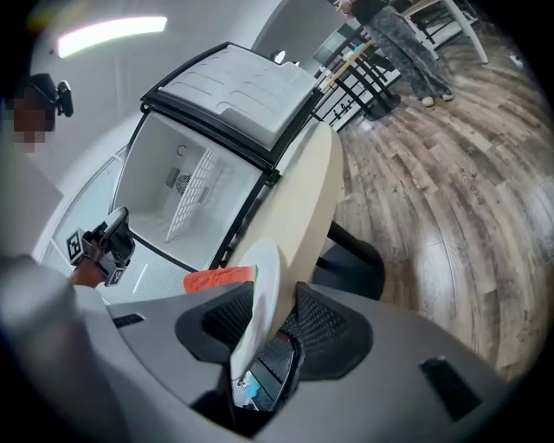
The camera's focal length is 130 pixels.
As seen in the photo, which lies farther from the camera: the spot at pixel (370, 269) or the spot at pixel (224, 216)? the spot at pixel (370, 269)
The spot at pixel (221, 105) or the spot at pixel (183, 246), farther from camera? the spot at pixel (183, 246)
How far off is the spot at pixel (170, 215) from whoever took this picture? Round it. approx. 51 centimetres
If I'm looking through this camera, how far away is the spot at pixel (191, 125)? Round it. approx. 27 centimetres
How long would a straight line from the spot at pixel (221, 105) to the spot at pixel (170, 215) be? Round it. approx. 51 centimetres
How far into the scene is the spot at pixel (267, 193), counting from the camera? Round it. approx. 38 centimetres
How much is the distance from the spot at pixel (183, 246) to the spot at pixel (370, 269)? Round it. approx. 96 centimetres
